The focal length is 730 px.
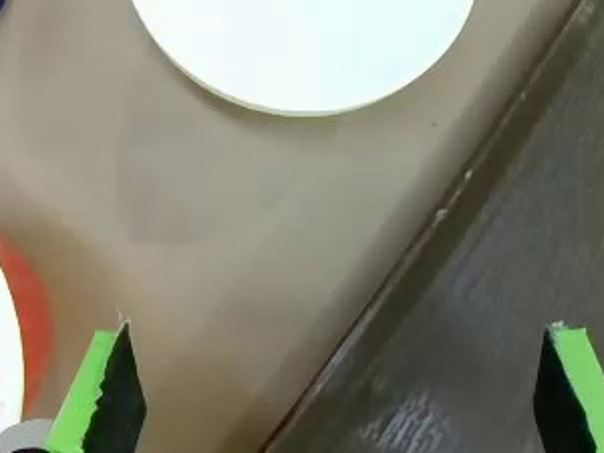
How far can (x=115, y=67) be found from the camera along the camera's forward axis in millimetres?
256

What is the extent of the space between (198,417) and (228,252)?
2.35 inches

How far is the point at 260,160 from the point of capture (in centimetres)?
25.9

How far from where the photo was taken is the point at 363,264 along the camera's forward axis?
10.25 inches

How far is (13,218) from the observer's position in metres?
0.250

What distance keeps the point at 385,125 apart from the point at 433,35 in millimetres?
50

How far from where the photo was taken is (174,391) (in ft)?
0.827

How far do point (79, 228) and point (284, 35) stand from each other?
101mm

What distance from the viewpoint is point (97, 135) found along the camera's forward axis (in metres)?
0.255

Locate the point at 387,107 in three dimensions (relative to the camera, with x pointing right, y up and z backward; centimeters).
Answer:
(3.1, 4.3, -26.5)

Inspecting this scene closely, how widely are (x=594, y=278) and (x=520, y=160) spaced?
0.055 metres

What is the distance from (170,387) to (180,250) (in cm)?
4.9

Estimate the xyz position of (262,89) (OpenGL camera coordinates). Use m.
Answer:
(-0.012, 0.040, -0.214)

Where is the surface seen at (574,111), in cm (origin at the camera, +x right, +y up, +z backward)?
(10.6, 4.3, -26.8)

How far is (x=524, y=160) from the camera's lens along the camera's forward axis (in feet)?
0.870

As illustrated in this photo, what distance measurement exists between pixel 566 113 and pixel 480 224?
5.7 centimetres

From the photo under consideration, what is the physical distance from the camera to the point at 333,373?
230 millimetres

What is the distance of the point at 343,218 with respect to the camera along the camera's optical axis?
0.261 meters
